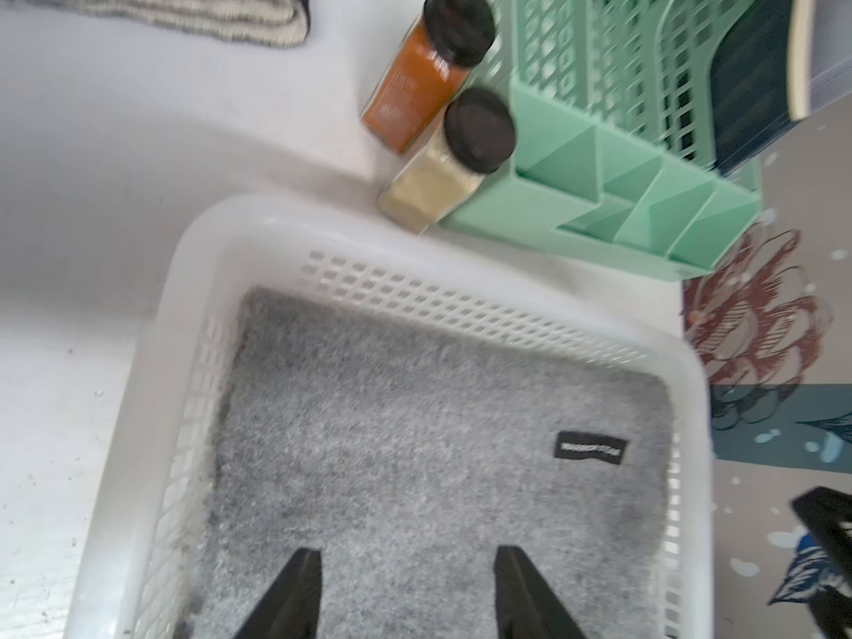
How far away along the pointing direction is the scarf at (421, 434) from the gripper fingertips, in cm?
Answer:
Close to 11.7cm.
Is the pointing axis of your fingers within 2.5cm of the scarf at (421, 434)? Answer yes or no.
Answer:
No.
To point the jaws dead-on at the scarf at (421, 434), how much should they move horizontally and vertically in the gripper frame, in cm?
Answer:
Move 0.6cm to the right and 6.0cm down.
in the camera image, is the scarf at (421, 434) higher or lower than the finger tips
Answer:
The scarf at (421, 434) is higher in the camera image.
